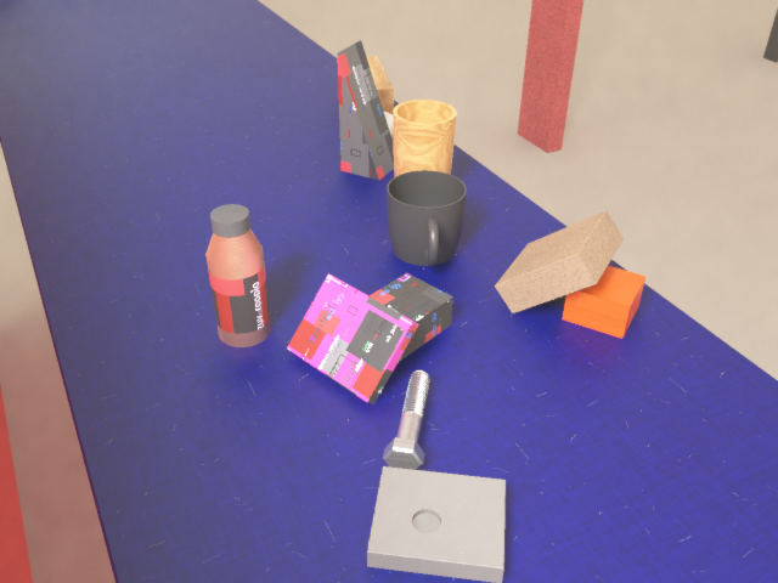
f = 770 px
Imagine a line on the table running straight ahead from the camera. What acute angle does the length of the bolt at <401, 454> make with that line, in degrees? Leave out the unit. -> 10
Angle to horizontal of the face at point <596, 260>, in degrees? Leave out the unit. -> 50
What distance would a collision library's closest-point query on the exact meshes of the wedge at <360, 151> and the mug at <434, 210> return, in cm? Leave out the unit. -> 12.0
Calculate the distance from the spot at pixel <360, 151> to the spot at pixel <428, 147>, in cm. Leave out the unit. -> 11.6
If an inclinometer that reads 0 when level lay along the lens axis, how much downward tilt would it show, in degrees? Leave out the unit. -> 36
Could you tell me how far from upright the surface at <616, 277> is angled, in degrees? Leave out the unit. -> 90
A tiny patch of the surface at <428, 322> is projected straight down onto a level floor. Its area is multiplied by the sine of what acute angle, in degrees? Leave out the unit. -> 1
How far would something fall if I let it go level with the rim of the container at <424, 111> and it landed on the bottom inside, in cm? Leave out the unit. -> 9.6
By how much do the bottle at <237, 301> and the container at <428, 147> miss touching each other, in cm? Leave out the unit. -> 24.2
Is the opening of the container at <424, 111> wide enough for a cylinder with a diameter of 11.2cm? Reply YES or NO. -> NO
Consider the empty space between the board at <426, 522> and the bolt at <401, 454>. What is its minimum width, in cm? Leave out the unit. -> 0.7
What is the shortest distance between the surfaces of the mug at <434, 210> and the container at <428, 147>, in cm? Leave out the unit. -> 4.2
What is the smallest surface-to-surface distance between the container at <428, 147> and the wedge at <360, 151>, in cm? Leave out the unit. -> 2.9
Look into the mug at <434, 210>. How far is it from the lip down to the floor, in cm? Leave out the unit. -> 6.3
